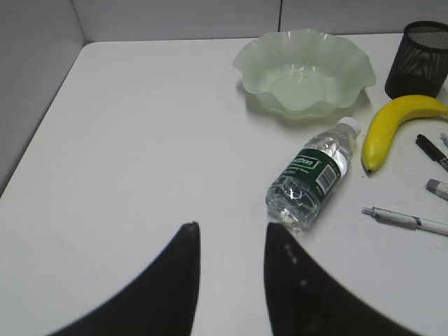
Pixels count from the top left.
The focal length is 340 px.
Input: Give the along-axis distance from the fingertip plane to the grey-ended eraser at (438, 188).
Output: 11.0 inches
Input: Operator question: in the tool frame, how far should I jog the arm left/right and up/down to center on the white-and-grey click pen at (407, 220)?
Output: Right by 8.0 inches and down by 5.3 inches
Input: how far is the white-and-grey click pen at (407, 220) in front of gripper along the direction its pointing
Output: 9.6 inches
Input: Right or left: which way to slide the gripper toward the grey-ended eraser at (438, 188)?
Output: Right
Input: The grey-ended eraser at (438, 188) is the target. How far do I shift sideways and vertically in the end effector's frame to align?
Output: Right by 10.0 inches and down by 4.5 inches
